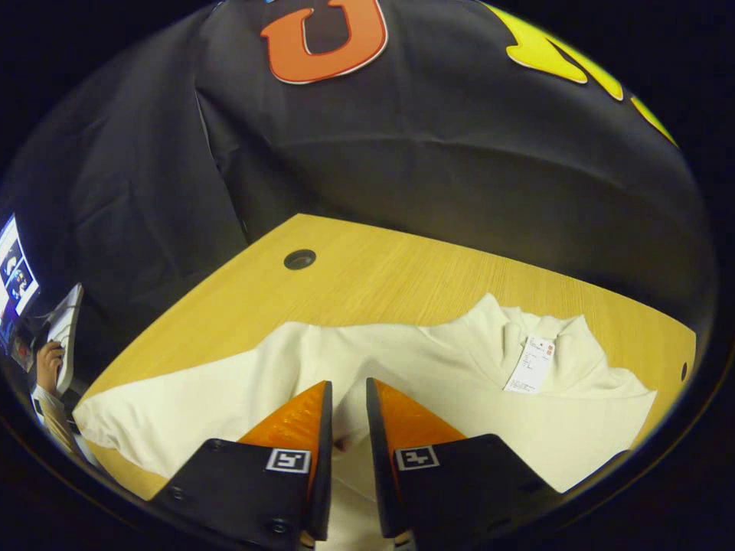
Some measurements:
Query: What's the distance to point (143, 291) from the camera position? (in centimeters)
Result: 55.7 cm
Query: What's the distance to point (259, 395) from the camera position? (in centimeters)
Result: 18.8 cm
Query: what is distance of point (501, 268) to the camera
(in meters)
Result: 0.337 m
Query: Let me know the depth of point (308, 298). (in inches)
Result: 12.4 in
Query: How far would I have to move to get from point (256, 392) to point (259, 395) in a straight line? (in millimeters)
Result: 5 mm
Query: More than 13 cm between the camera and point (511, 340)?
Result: Yes
